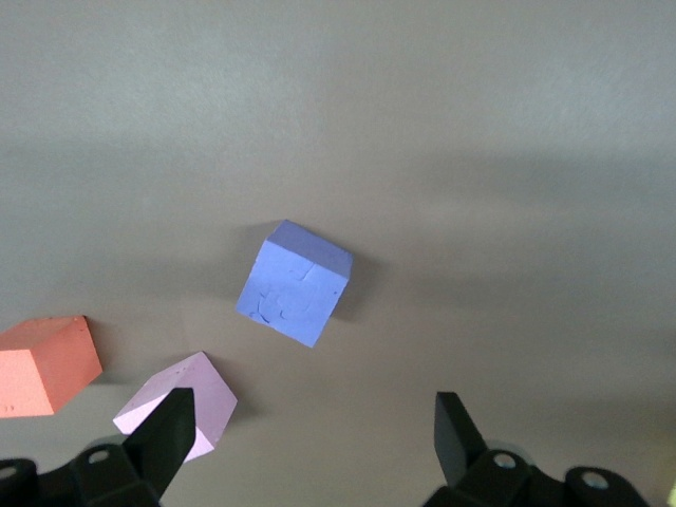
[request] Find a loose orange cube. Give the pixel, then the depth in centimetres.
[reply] column 48, row 364, 32 centimetres
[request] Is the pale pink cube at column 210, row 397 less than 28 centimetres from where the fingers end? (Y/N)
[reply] Y
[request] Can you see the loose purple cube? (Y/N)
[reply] Y
